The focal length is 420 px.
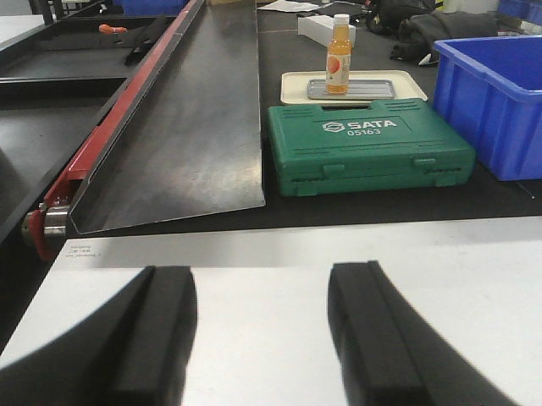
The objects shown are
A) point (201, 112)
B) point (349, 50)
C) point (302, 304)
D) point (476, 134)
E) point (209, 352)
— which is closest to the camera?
point (209, 352)

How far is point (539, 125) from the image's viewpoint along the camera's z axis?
2.255 ft

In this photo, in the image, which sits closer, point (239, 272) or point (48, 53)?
point (239, 272)

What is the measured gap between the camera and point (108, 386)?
7.6 cm

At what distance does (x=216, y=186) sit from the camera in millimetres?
706

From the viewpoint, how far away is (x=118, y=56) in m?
1.97

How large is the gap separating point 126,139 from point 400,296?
86.9 cm

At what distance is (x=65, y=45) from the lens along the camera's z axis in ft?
7.07

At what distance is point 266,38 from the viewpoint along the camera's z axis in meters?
1.72

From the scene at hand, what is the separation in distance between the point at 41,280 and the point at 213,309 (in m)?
0.33

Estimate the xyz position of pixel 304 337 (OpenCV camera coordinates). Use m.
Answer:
(0.055, 0.194, 0.534)

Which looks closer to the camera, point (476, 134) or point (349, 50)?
point (476, 134)

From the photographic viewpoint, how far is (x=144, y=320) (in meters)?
0.09

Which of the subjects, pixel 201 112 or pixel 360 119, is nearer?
pixel 360 119

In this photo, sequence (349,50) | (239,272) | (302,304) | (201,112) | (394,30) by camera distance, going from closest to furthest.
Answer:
(302,304)
(239,272)
(201,112)
(349,50)
(394,30)

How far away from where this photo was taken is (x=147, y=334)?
0.292 feet

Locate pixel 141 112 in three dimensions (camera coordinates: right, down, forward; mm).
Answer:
(-290, -177, 1021)

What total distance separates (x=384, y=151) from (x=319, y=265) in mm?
228

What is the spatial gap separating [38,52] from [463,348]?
2.25 metres

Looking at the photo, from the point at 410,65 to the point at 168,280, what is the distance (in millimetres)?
1419

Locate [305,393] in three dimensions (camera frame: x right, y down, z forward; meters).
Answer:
(0.049, 0.233, 0.472)

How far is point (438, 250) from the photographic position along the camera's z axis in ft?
2.17

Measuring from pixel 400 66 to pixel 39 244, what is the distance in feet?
3.79
